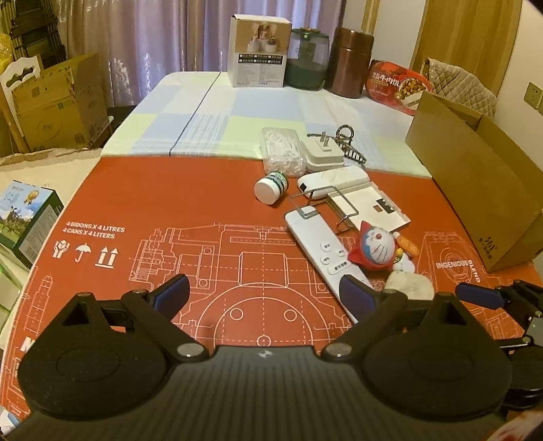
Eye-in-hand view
Ranked by vertical place in the image, with rank 1 nearest the top edge, which of the white remote control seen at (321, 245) or the brown canister has the higher-numbered rank?
A) the brown canister
B) the white remote control
Answer:
B
In a y-up frame laid over the photo, is the y component of the offset vector from the brown canister toward the small pill bottle seen at (272, 186) positive or negative?
A) negative
B) positive
Answer:
A
If a background remover erased everything farther away than the nearer of the small pill bottle seen at (272, 186) and the brown canister, would the small pill bottle seen at (272, 186) be erased?
A) no
B) yes
Answer:
A
For a close-range photo scan at the same distance, which of the small pill bottle seen at (272, 186) or the brown canister would take fewer shots to cover completely?
A) the brown canister
B) the small pill bottle
Answer:
B
From the point of view of a person staring straight into this camera, is the cardboard box seen at (455, 156) toward their right or left?
A) left
B) right
Answer:
A
